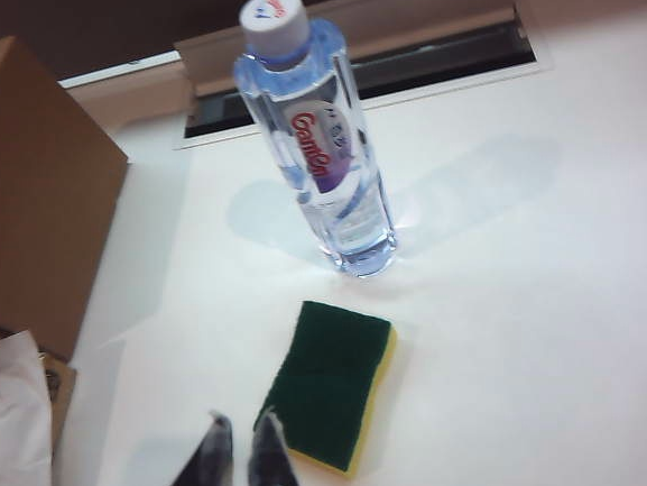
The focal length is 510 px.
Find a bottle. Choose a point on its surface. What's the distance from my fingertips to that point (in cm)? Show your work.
Where the fingertips would meet: at (246, 420), depth: about 9.6 cm
Bottle: at (316, 145), depth: about 28.7 cm
Ahead = object depth - fingertip depth = 28.7 - 9.6 = 19.1 cm
Right of the fingertips: about 2.1 cm
Down from the fingertips: about -8.0 cm
Total distance = sqrt(ahead^2 + right^2 + down^2) = sqrt(19.1^2 + 2.1^2 + (-8.0)^2) = 20.8 cm
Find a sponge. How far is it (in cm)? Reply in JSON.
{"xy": [332, 386], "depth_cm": 35.2}
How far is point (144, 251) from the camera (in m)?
0.504
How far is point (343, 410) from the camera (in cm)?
34.0
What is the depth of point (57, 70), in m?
0.666
